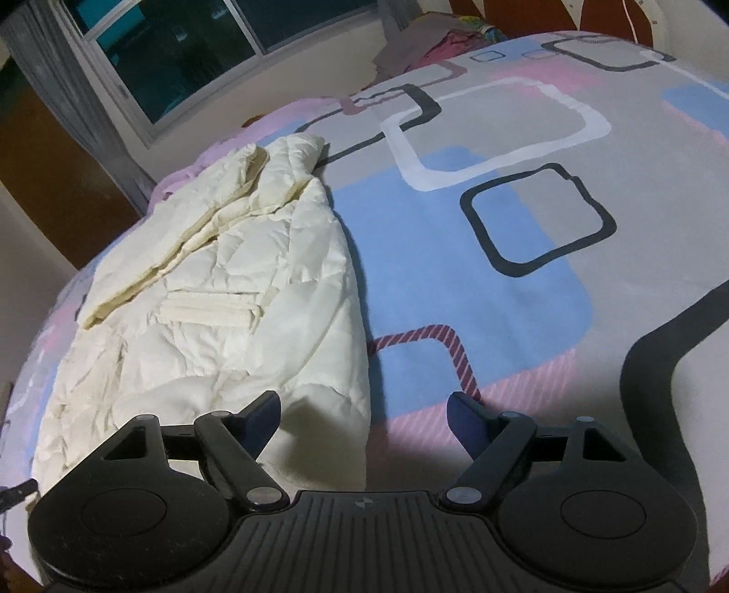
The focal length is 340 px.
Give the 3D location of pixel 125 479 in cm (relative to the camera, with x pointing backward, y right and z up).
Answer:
(-5.2, -5.1, -3.4)

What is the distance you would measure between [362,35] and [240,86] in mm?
737

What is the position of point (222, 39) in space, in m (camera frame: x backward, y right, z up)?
(-1.304, -0.807, 1.537)

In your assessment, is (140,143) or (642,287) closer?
(642,287)

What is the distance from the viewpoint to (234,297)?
0.256 m

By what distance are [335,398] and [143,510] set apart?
0.398 feet

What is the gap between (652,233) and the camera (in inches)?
6.88

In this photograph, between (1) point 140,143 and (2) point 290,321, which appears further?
(1) point 140,143

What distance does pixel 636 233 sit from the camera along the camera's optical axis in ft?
0.595

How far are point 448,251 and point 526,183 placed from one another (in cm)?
10.5

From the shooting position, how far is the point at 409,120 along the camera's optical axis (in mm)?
425

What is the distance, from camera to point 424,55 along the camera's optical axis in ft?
3.573

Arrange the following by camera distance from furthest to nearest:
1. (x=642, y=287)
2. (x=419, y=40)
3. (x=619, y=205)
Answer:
(x=419, y=40) > (x=619, y=205) > (x=642, y=287)

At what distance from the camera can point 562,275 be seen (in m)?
0.190

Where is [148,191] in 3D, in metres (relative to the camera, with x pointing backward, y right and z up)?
(-1.654, -1.316, 0.750)

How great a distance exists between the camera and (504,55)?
501 mm

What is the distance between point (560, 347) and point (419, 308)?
91 millimetres

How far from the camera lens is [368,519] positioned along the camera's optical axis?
0.053 metres

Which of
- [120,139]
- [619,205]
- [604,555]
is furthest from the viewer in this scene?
[120,139]

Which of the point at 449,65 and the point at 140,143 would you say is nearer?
the point at 449,65

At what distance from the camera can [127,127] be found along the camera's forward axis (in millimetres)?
1438

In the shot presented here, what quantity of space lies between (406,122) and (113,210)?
7.312 ft

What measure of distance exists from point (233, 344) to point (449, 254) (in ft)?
0.539
